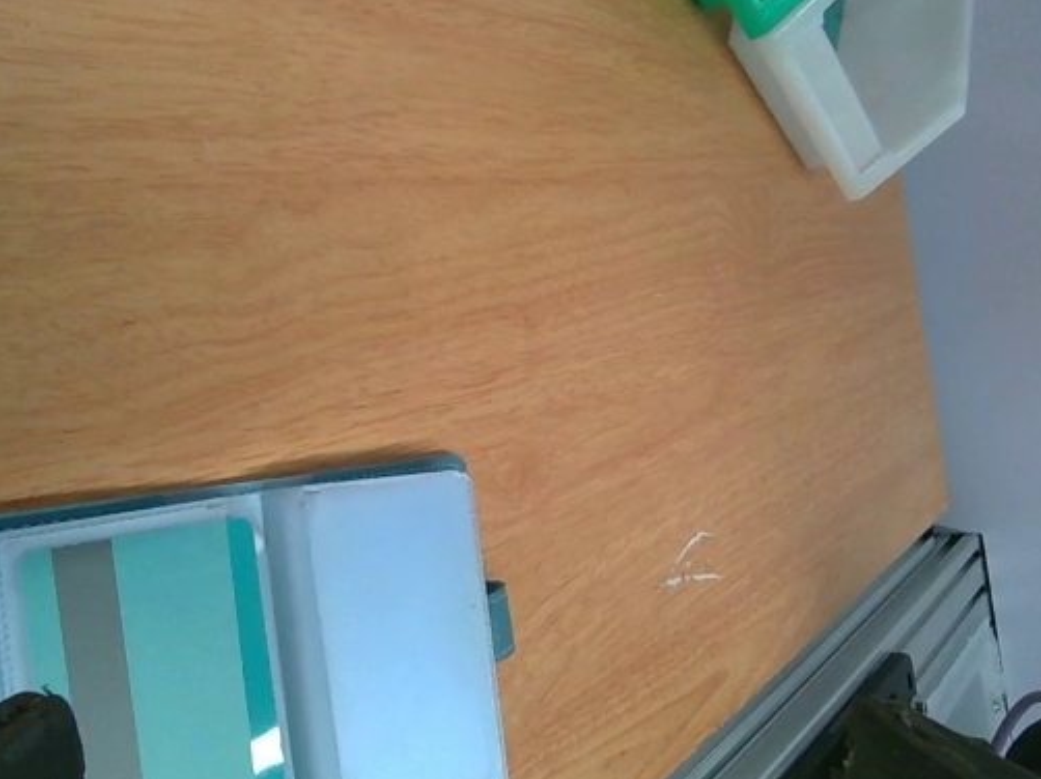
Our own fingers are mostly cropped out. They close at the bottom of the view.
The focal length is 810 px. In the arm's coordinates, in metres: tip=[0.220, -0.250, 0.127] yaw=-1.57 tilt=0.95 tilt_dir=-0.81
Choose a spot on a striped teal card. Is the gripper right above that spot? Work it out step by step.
Striped teal card: pixel (148, 618)
Spot straight below the gripper: (101, 661)
Gap right in the picture ≈ 0.009 m
Gap up in the picture ≈ 0.009 m
Picture right, in the arm's axes = (cos(yaw), sin(yaw)) = (cos(-1.57), sin(-1.57)) = (0.001, -1.000)
Picture up, in the arm's axes = (-sin(yaw), cos(yaw)) = (1.000, 0.001)
Move = gap right * picture right + gap up * picture up = 0.009 * (0.001, -1.000) + 0.009 * (1.000, 0.001) = (0.009, -0.009) m
New position = tip + move = (0.220, -0.250) + (0.009, -0.009) = (0.229, -0.259) m
Distance to move = sqrt(0.009^2 + (-0.009)^2) = 0.013 m
Lined up (within 0.02 m)? 0.013 < 0.02, so yes
